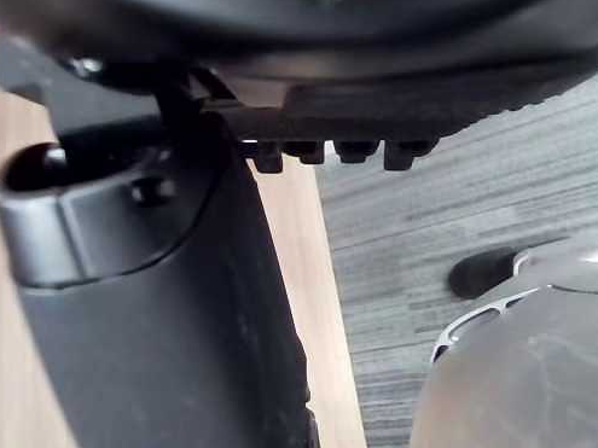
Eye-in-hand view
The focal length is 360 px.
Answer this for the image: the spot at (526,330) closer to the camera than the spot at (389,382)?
Yes.
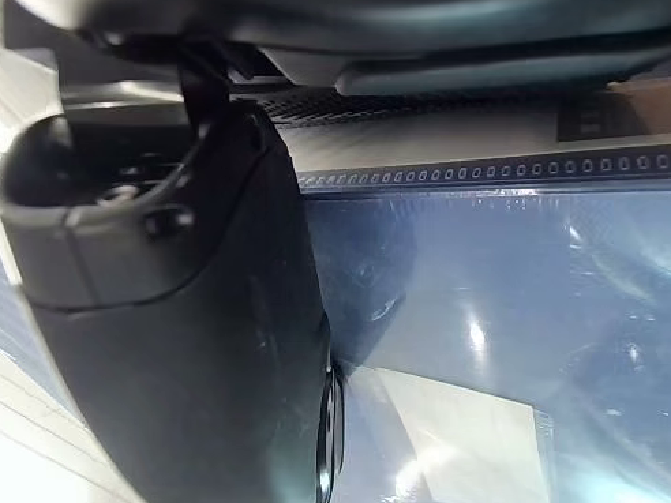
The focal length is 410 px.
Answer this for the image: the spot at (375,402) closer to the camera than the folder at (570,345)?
No.
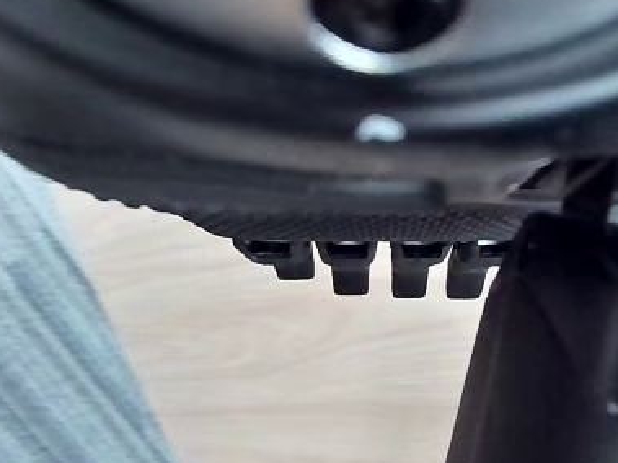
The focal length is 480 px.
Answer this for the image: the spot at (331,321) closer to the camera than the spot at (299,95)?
No.
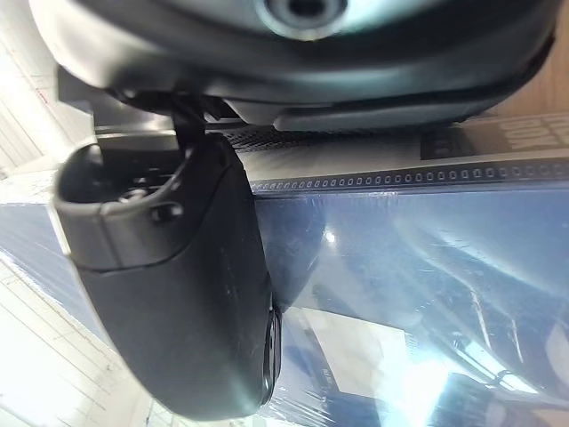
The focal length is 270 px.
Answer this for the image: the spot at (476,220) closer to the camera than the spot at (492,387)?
Yes.
